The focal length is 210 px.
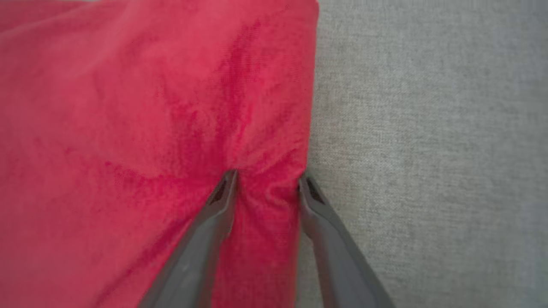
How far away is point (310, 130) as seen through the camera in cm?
10.2

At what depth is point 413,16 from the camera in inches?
4.19

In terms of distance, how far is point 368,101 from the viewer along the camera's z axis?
0.10 metres

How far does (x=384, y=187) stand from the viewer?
0.09 meters

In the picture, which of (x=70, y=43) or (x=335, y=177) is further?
(x=70, y=43)

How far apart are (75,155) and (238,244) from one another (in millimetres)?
107

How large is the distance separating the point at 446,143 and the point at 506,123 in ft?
0.10

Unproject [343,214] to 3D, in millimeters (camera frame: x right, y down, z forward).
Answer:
(31, 20, 95)

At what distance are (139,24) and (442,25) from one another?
0.17 m

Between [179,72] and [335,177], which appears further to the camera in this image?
[179,72]

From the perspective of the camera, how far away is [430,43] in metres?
0.10

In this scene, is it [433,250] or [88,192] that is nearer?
[433,250]

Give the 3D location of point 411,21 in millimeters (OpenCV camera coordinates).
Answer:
(70, -77, 106)

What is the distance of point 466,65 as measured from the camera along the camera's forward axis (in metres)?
0.10

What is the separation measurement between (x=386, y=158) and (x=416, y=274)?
0.05 metres

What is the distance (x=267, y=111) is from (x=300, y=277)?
8.0cm

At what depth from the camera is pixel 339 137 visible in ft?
0.33

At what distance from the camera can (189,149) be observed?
0.11m

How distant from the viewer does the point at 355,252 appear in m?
0.07

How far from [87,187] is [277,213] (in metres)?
0.11

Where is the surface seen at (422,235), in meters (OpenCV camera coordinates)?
(0.063, 0.028, 0.089)
